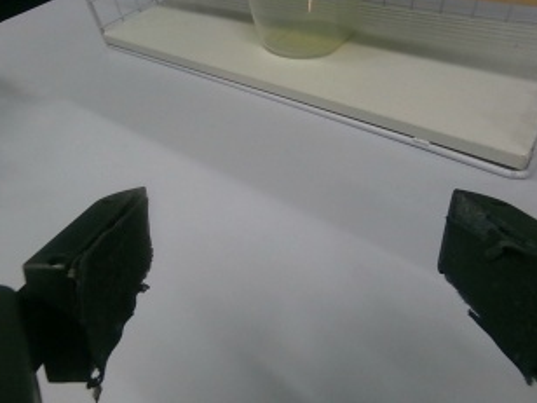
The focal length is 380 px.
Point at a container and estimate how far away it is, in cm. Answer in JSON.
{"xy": [305, 14], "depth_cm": 27.3}
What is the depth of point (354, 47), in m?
0.304
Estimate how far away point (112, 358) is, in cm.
17.0
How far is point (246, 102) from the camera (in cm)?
29.7
